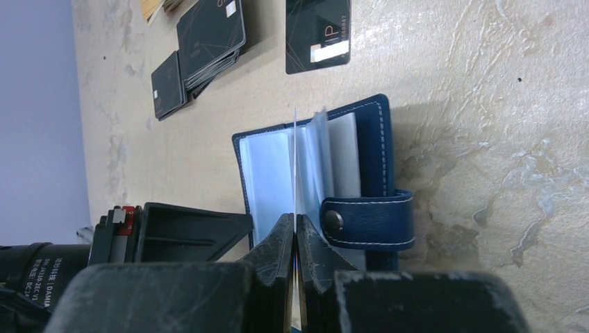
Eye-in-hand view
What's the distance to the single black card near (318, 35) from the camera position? Around 0.195m.
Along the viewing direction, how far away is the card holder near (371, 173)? Maybe 0.136m.
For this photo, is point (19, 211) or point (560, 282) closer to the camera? Point (560, 282), it seems.
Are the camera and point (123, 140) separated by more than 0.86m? Nope
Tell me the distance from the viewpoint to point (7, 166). About 0.582m from the camera.
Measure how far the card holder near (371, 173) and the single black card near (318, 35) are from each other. approx 0.110m
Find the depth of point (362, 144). Its depth is about 0.138m.
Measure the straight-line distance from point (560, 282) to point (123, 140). About 0.513m apart.
